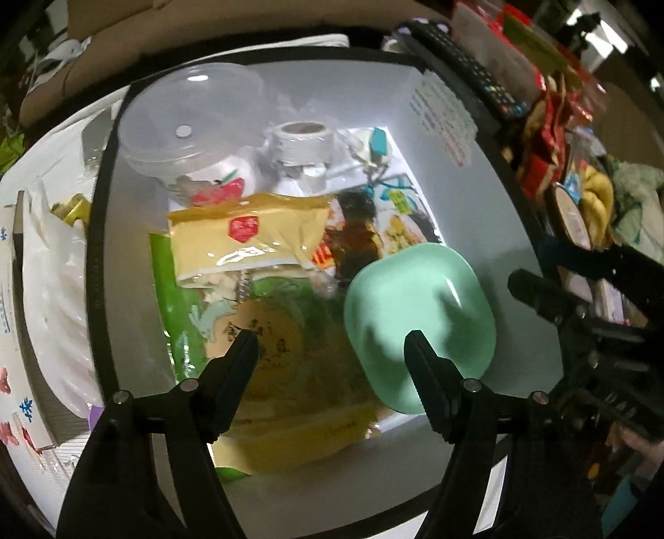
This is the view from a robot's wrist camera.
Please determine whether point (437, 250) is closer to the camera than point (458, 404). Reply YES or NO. NO
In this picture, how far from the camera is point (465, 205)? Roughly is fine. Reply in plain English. About 22 cm.
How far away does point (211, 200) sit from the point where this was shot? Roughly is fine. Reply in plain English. I'd estimate 18 cm.
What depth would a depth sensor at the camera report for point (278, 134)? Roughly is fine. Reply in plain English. Looks like 21 cm.
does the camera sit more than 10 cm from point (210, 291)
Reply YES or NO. YES
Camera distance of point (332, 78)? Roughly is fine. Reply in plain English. That's 20 cm.
